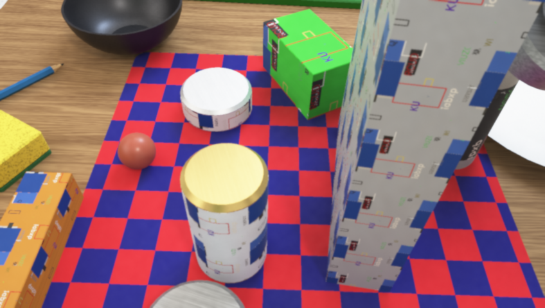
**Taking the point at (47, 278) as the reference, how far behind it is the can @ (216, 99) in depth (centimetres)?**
12.2 cm

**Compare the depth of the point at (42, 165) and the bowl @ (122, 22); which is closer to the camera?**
the point at (42, 165)

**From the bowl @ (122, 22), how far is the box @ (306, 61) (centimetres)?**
32.3 cm

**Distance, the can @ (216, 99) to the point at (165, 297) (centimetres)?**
23.8 cm

